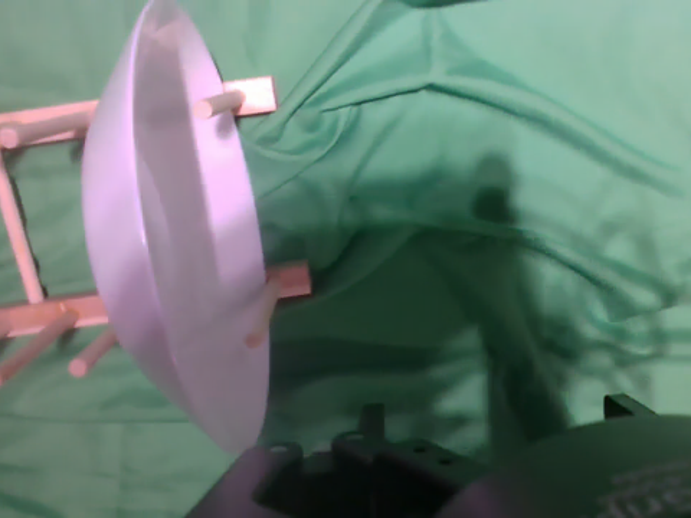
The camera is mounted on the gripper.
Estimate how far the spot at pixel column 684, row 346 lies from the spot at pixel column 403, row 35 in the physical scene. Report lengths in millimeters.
About 276 millimeters, straight-line.
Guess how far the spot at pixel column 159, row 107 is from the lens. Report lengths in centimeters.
Its depth is about 32.5 centimeters.
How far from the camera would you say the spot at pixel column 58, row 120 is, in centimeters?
Estimated at 34.1 centimeters.
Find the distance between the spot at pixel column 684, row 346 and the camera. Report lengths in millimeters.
Close to 429 millimeters.
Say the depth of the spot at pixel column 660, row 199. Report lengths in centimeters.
The spot at pixel column 660, row 199 sits about 40.3 centimeters away.
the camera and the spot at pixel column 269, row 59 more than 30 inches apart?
no
